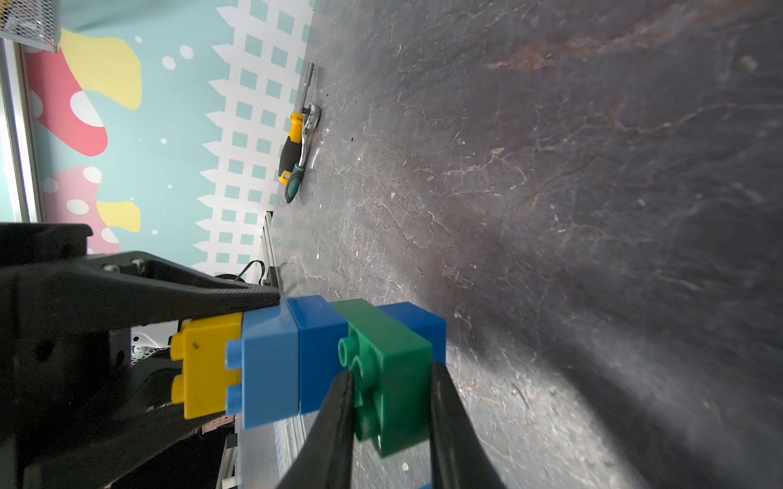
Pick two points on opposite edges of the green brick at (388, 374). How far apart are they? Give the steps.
Actual size: about 2.4 cm
Edge pixels: (354, 380), (430, 369)
Apparent size = sqrt((430 - 354)^2 + (380 - 369)^2) = 77 px
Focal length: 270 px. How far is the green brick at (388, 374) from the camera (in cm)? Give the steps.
Depth = focal length * actual size / apparent size = 270 * 2.4 / 77 = 8.4 cm
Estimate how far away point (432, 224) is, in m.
0.167
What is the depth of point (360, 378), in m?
0.084
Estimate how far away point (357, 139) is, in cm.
27.5
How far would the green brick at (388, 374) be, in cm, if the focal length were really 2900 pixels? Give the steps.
Depth = focal length * actual size / apparent size = 2900 * 2.4 / 77 = 90.4 cm
